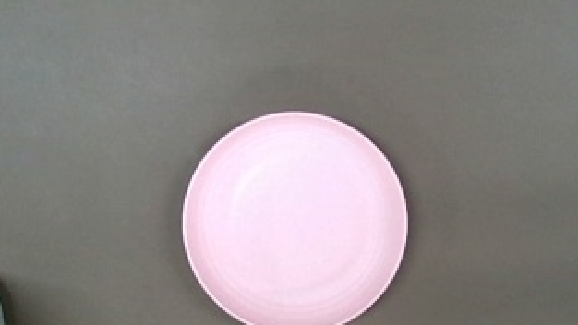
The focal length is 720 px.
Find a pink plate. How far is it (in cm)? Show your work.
Location: (296, 220)
Opposite edges: (183, 224), (407, 224)
Span in the image = 407 − 183 = 224 px
Actual span ≈ 20.1 cm
Depth = focal length × actual span ÷ span in the image = 720 × 20.1 ÷ 224 = 64.6 cm
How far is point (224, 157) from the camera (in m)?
0.643
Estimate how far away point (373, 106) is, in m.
0.648
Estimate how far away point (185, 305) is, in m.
0.669
